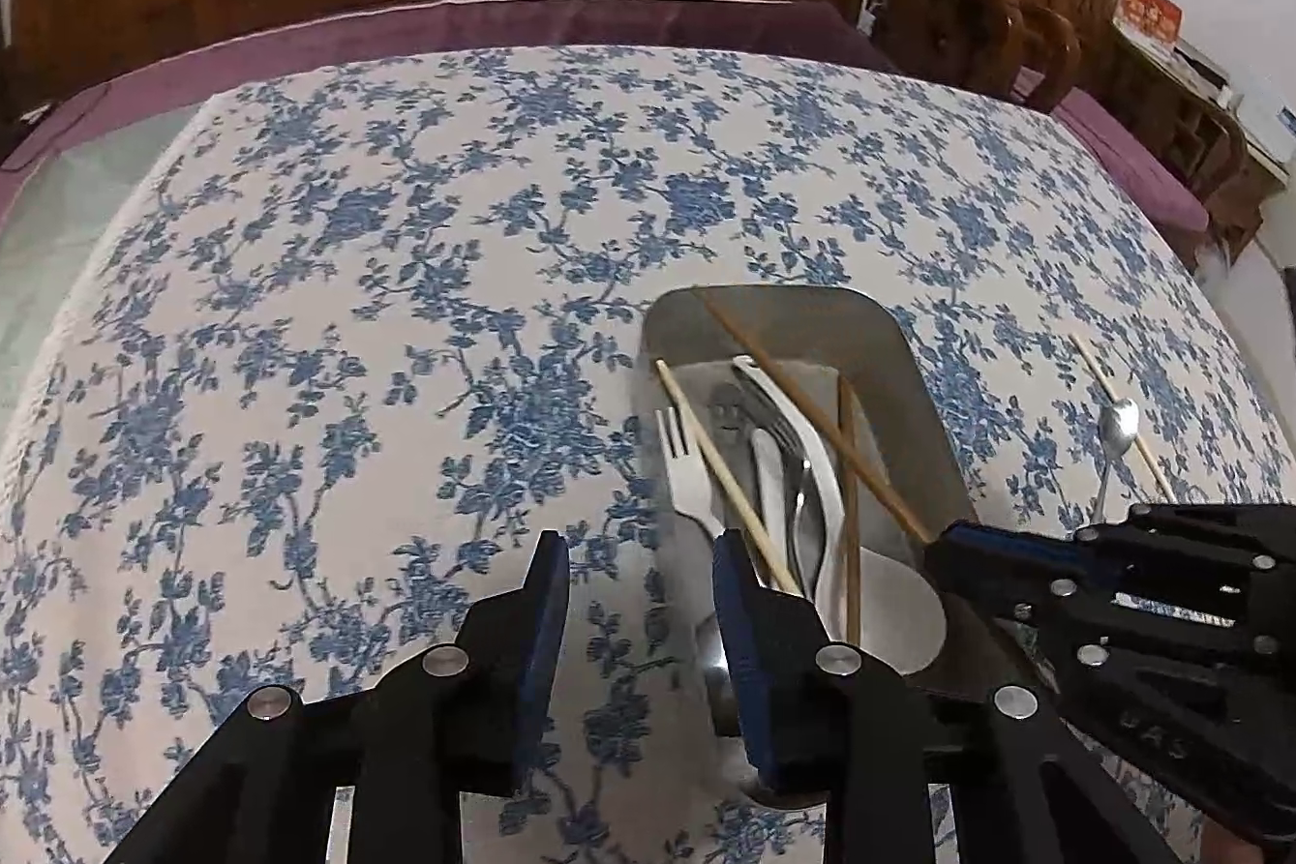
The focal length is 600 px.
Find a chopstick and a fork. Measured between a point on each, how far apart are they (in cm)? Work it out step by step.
Chopstick: pixel (689, 420), depth ≈ 26.6 cm
Fork: pixel (689, 482), depth ≈ 25.3 cm
Difference across the image ≈ 2.6 cm
Depth difference = 26.6 - 25.3 = 1.3 cm
Total distance = sqrt(difference across the image^2 + depth difference^2) = sqrt(2.6^2 + 1.3^2) = 2.9 cm
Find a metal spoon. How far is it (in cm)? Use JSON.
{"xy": [1119, 416], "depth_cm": 28.9}
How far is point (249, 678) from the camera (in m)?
0.19
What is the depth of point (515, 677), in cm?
7.7
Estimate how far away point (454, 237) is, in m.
0.34
